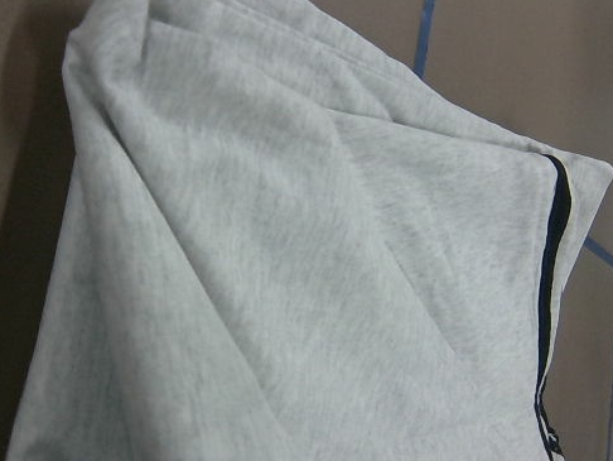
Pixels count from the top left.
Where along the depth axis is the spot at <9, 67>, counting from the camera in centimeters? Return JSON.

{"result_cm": 15.3}

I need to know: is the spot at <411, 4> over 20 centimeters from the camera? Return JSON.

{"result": true}

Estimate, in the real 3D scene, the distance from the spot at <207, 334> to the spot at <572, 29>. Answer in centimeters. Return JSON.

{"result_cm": 41.9}

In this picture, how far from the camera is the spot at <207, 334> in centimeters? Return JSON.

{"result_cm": 15.8}

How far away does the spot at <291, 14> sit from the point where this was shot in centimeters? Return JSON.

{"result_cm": 22.6}

